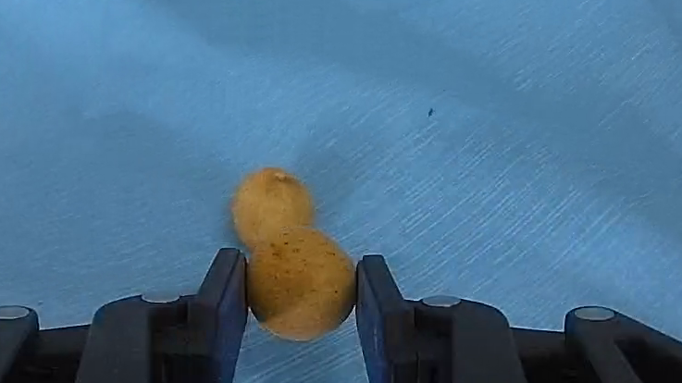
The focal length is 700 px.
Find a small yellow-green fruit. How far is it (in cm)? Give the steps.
Location: (302, 277)
Endpoints: (301, 228), (301, 340)
Span in pixels = 340 - 228 = 112 px
Physical span ≈ 2.3 cm
Distance from the camera = focal length × physical span / span in pixels = 700 × 2.3 / 112 = 14.4 cm
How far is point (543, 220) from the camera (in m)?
0.20
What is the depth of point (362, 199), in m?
0.21
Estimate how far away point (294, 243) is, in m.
0.14
